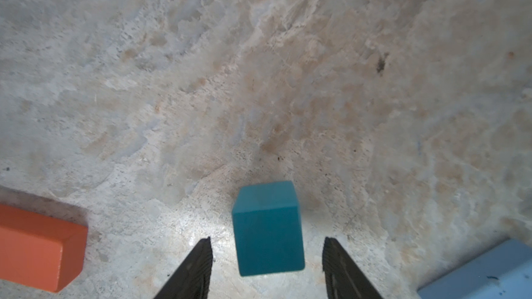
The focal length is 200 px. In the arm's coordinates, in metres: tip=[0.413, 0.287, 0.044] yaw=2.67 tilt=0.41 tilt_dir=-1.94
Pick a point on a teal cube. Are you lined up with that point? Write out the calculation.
Teal cube: pixel (265, 209)
Spot straight below the gripper: (263, 251)
Gap right in the picture ≈ 0.001 m
Gap up in the picture ≈ 0.021 m
Picture right, in the arm's axes = (cos(yaw), sin(yaw)) = (cos(2.67), sin(2.67)) = (-0.891, 0.454)
Picture up, in the arm's axes = (-sin(yaw), cos(yaw)) = (-0.454, -0.891)
Move = gap right × picture right + gap up × picture up = 0.001 × (-0.891, 0.454) + 0.021 × (-0.454, -0.891) = (-0.010, -0.018) m
Goal = tip + move = (0.413, 0.287) + (-0.010, -0.018) = (0.403, 0.269) m
Distance to move = √((-0.010)² + (-0.018)²) = 0.021 m
Lined up (within 0.02 m)? 0.021 ≥ 0.02, so no
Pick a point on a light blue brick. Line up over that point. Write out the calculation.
Light blue brick: pixel (484, 280)
Spot straight below the gripper: (263, 251)
Gap right in the picture ≈ 0.115 m
Gap up in the picture ≈ -0.021 m
Picture right, in the arm's axes = (cos(yaw), sin(yaw)) = (cos(2.67), sin(2.67)) = (-0.891, 0.454)
Picture up, in the arm's axes = (-sin(yaw), cos(yaw)) = (-0.454, -0.891)
Move = gap right × picture right + gap up × picture up = 0.115 × (-0.891, 0.454) + (-0.021) × (-0.454, -0.891) = (-0.093, 0.071) m
Goal = tip + move = (0.413, 0.287) + (-0.093, 0.071) = (0.320, 0.358) m
Distance to move = √((-0.093)² + 0.071²) = 0.117 m
Lined up before the move (within 0.02 m)? 0.117 ≥ 0.02, so no
